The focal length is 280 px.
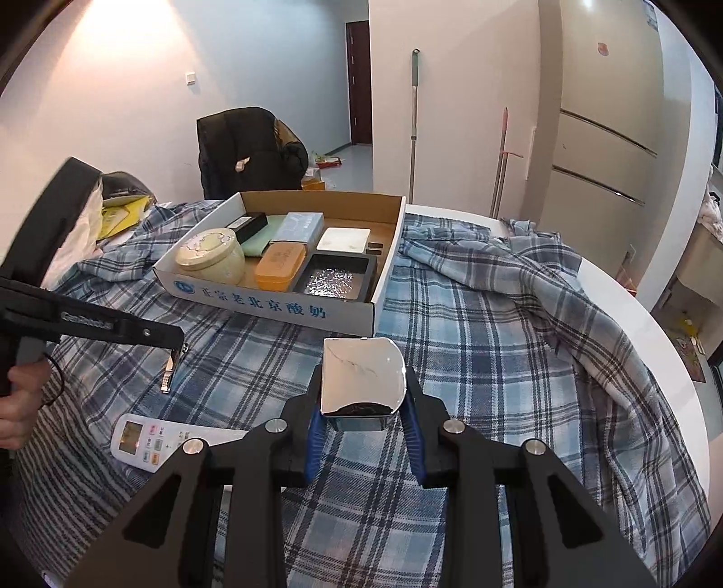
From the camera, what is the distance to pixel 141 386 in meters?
0.18

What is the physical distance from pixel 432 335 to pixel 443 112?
150.6cm

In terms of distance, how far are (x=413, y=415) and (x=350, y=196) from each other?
29.4cm

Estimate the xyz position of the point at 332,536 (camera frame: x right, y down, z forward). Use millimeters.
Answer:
(-15, 127, 111)

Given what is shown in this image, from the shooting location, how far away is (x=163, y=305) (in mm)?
250

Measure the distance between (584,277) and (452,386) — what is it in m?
0.26

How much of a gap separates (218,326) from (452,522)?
0.24 metres

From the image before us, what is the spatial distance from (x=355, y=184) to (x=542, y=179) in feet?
6.02

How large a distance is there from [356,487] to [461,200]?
5.462 feet

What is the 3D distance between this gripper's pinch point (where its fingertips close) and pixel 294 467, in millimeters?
68

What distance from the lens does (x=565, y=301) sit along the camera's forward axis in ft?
0.58

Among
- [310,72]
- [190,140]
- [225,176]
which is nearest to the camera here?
[225,176]

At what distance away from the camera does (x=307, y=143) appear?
290.3 cm

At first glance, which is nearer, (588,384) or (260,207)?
(588,384)

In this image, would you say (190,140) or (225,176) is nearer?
(225,176)

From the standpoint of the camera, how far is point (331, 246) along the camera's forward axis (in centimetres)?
27.2

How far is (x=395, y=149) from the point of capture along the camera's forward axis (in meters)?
1.45

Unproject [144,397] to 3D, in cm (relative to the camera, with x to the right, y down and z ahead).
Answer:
(-17.8, 7.9, 16.9)

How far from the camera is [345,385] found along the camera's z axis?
0.308ft

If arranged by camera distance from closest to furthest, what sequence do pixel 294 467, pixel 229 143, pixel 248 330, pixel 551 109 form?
pixel 294 467 < pixel 248 330 < pixel 551 109 < pixel 229 143

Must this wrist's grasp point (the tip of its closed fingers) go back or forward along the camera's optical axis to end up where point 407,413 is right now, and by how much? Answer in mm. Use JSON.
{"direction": "back", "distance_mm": 39}

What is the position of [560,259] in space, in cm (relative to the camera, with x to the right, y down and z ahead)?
(21.8, -4.6, 24.3)

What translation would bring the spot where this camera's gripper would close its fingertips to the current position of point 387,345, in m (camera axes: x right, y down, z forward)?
(0.010, -0.020, -0.023)

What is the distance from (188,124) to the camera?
4.548ft

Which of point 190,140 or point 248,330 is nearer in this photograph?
point 248,330

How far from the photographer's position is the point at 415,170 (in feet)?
4.91

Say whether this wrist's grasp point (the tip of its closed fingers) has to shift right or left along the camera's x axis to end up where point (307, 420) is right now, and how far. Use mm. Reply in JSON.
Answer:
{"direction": "left", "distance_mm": 18}
